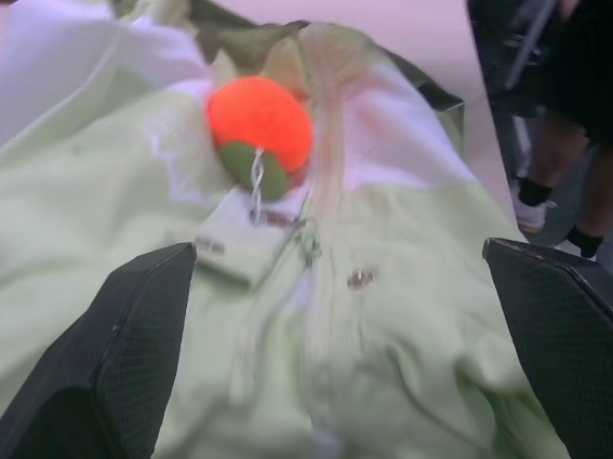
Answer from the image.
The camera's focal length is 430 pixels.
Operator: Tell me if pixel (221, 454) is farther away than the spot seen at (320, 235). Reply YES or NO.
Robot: NO
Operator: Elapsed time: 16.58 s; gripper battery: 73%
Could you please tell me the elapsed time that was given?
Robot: The elapsed time given was 16.58 s.
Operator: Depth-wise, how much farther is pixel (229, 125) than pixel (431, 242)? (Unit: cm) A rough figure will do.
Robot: about 3 cm
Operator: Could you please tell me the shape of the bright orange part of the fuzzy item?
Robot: Round, like a ball
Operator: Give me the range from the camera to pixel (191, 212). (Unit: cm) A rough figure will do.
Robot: about 20 cm
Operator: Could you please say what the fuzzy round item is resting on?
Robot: The fuzzy round item is resting on a pale green and white garment.
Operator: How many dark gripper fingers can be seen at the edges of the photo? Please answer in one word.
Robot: Two
